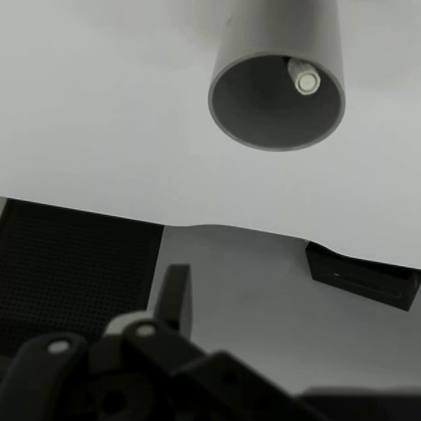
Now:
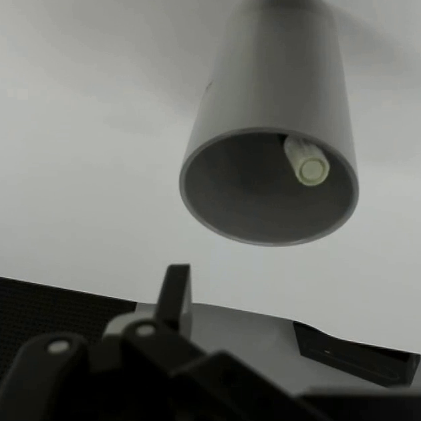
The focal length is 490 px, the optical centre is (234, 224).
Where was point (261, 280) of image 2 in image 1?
[274, 200]
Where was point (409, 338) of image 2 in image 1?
[407, 252]
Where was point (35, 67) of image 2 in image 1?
[81, 11]
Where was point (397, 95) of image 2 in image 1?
[387, 26]
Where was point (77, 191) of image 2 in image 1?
[115, 121]
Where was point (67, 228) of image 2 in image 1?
[106, 156]
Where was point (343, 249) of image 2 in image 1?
[345, 169]
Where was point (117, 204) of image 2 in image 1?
[149, 132]
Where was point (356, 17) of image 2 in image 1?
out of view
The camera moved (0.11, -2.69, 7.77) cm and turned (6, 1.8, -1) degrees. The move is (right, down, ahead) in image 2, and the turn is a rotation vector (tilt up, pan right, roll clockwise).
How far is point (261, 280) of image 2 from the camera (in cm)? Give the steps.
In image 1: (274, 200)
Lens distortion: small
Corrected for the turn = (274, 200) rotated by (-6, -1.8, 1) degrees = (259, 252)
Disparity in y = 252 − 280 = -28 px
Pixels from centre = 252 − 224 = 28 px
Depth = (focal length × move down − pixels from centre × move ahead) / disparity = (490 × (-2.69) − 28 × 7.77) / (-28) = (-1318.1 − 217.56) / (-28) = -1535.66 / (-28) = 54.8 cm
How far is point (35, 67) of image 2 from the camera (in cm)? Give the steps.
In image 1: (81, 11)
Lens distortion: small
Corrected for the turn = (81, 11) rotated by (-6, -1.8, 1) degrees = (73, 65)
Disparity in x = 73 − 35 = 38 px
Pixels from centre = 73 − 234 = -161 px
Depth = (focal length × move right − pixels from centre × move ahead) / disparity = (490 × 0.11 − (-161) × 7.77) / 38 = (53.9 − (-1250.97)) / 38 = 1304.87 / 38 = 34.3 cm
